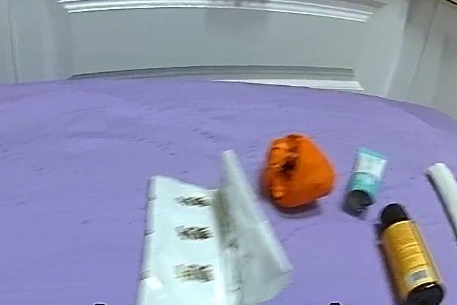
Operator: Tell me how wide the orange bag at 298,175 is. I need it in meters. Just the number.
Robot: 0.043
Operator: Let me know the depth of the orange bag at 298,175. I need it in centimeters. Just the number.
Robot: 23.1
